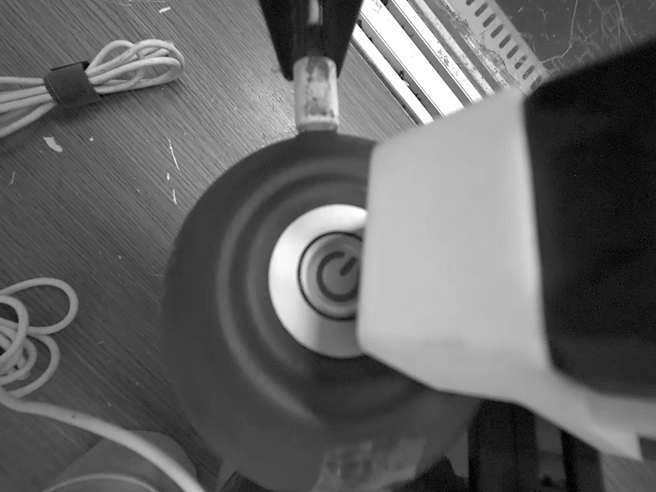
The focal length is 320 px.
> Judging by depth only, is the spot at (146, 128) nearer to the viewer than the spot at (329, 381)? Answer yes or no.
No.
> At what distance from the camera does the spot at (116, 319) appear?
19.2 centimetres.
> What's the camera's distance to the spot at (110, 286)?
19.2 centimetres.
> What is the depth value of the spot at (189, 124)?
21.4 centimetres.
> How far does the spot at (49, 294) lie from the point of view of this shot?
18.2 centimetres.
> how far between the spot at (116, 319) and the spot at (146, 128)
11.8 centimetres.
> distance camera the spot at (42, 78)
18.3 centimetres.
